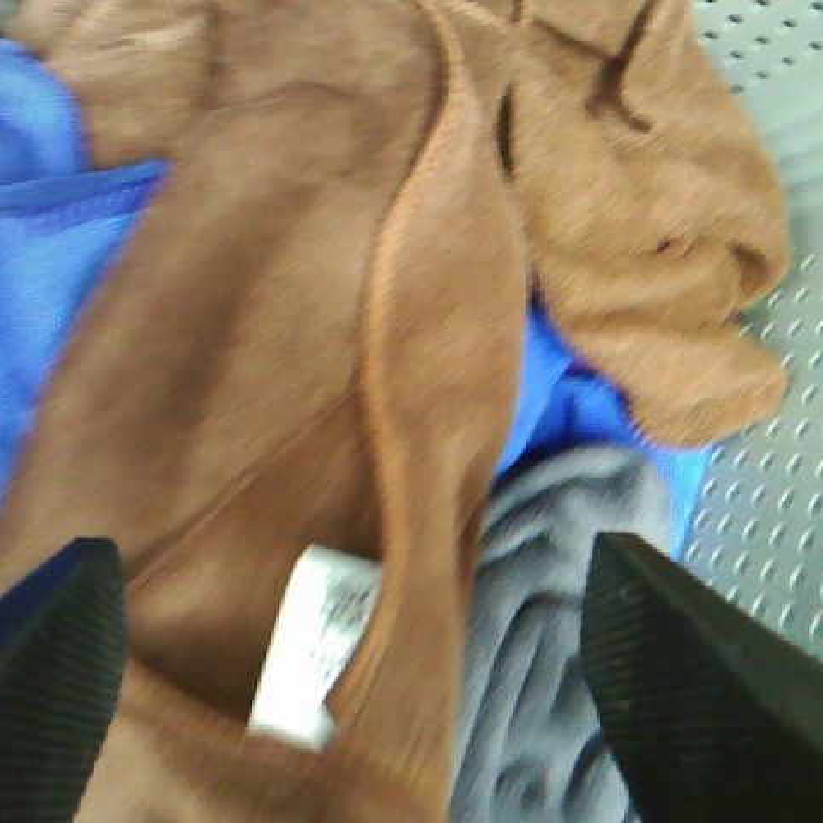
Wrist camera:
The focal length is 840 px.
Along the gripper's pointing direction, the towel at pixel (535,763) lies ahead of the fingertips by 57 mm.
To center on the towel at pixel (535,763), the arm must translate right.
